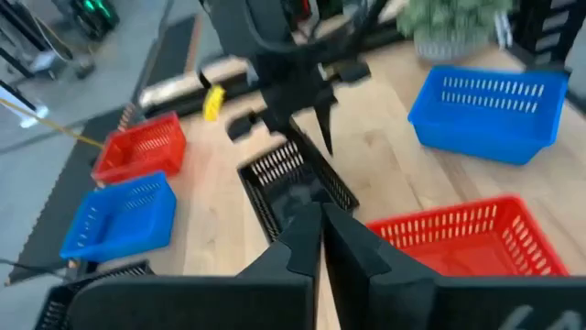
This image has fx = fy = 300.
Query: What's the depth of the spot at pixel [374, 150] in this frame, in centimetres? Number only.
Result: 44.0
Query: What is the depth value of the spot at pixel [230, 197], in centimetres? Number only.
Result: 47.2
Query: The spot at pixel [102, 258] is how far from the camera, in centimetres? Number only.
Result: 43.7
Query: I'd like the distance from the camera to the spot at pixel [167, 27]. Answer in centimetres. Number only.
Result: 355.5
